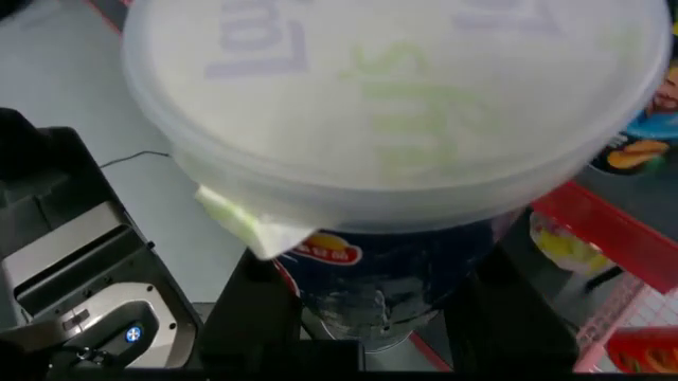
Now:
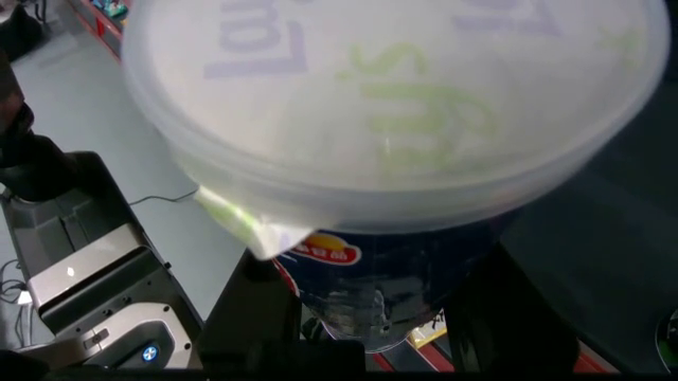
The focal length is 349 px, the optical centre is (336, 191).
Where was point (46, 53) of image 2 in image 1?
[28, 14]
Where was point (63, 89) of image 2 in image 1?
[48, 50]
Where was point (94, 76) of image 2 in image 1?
[81, 38]
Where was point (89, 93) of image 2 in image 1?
[77, 55]
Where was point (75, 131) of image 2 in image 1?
[64, 92]
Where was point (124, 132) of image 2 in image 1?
[115, 93]
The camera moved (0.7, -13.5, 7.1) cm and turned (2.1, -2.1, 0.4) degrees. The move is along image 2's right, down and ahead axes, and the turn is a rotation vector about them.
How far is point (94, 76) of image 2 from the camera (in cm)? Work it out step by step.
Match in image 1: (81, 38)
Lens distortion: small
With the camera's turn undone = (81, 38) rotated by (-2.1, 2.1, -0.4) degrees = (103, 58)
Disparity in y = 58 - 76 = -18 px
Pixels from centre = 58 - 191 = -133 px
Depth = (focal length * move down - pixels from centre * move ahead) / disparity = (349 * (-13.5) - (-133) * 7.1) / (-18) = (-4711.5 - (-944.3)) / (-18) = -3767.2 / (-18) = 209.3 cm
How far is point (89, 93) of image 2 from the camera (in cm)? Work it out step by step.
Match in image 1: (77, 55)
Lens distortion: small
With the camera's turn undone = (77, 55) rotated by (-2.1, 2.1, -0.4) degrees = (99, 74)
Disparity in y = 74 - 93 = -19 px
Pixels from centre = 74 - 191 = -117 px
Depth = (focal length * move down - pixels from centre * move ahead) / disparity = (349 * (-13.5) - (-117) * 7.1) / (-19) = (-4711.5 - (-830.7)) / (-19) = -3880.8 / (-19) = 204.3 cm
